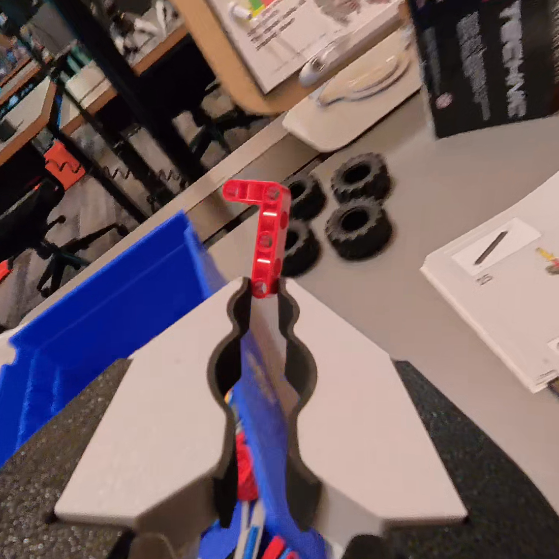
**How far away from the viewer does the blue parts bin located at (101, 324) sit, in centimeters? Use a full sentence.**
Judging by eye, the blue parts bin located at (101, 324) is 39.3cm from the camera.

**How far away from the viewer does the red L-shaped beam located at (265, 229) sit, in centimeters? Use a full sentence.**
Judging by eye, the red L-shaped beam located at (265, 229) is 14.4cm from the camera.

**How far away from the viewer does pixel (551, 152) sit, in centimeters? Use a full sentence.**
Judging by eye, pixel (551, 152) is 34.2cm from the camera.

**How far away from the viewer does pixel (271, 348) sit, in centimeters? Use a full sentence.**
Judging by eye, pixel (271, 348) is 34.6cm from the camera.

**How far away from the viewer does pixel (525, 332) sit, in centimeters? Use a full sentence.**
Judging by eye, pixel (525, 332) is 25.8cm from the camera.

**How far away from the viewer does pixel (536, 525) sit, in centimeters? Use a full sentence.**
Judging by eye, pixel (536, 525) is 6.1cm from the camera.

